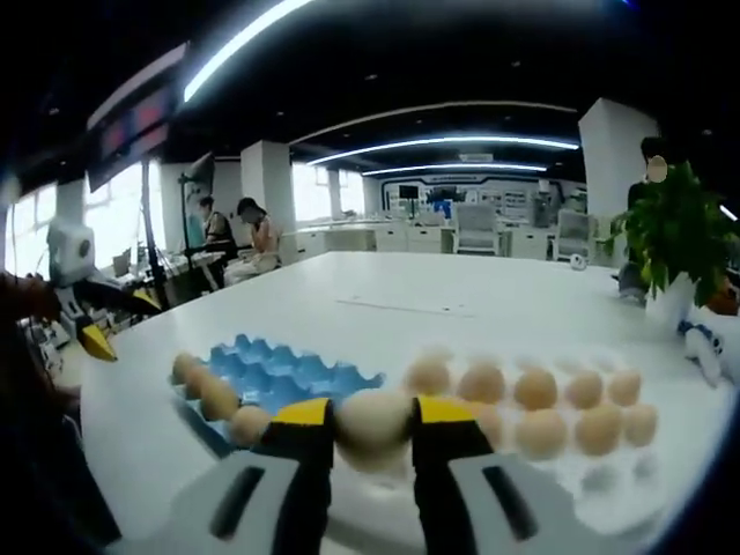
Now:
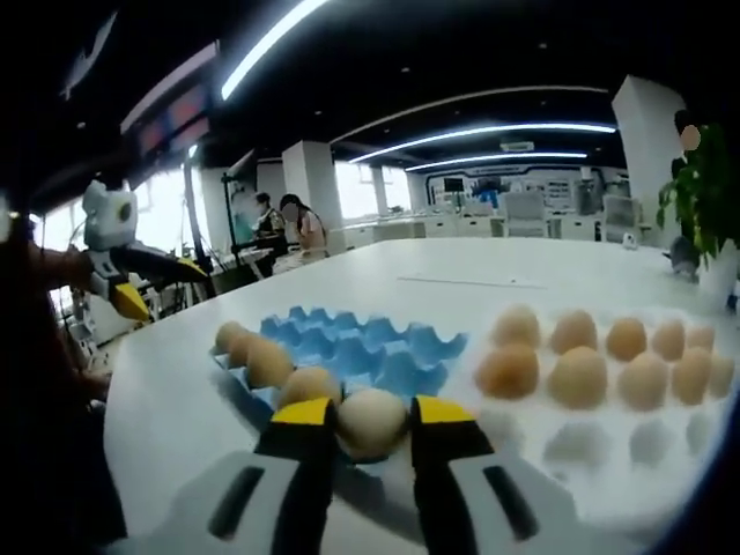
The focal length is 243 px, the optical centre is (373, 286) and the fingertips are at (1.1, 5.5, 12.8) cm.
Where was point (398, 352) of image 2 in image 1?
[321, 392]
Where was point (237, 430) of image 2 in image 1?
[200, 454]
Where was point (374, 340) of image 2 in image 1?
[306, 375]
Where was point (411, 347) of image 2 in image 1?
[335, 385]
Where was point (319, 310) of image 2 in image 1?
[261, 341]
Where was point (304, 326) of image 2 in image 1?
[248, 358]
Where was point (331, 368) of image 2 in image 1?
[268, 405]
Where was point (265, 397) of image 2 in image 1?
[218, 429]
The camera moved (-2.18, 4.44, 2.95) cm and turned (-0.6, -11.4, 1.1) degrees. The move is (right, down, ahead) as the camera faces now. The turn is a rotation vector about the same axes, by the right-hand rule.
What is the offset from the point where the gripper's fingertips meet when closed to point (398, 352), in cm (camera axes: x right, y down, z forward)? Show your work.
Same point in image 1: (321, 392)
Lens distortion: too large to triangulate
Depth by eye ≈ 17.7 cm
Right of the camera = (x - centre x) · depth / focal length = (398 - 373) · 17.7 / 243 = 1.8 cm
Down from the camera = (y - centre y) · depth / focal length = (352 - 286) · 17.7 / 243 = 4.8 cm
Offset = (right, down, depth) - fingertips = (1.8, 4.8, 17.7) - (1.1, 5.5, 12.8) = (0.7, -0.7, 4.9) cm
Between the fingers? no
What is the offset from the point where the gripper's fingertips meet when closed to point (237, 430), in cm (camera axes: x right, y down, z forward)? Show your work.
Same point in image 1: (200, 454)
Lens distortion: too large to triangulate
Depth by eye ≈ 14.6 cm
Right of the camera ≈ -10.8 cm
Down from the camera ≈ 11.5 cm
Offset = (right, down, depth) - fingertips = (-10.8, 11.5, 14.6) - (1.1, 5.5, 12.8) = (-11.9, 6.0, 1.8) cm
Between the fingers? no
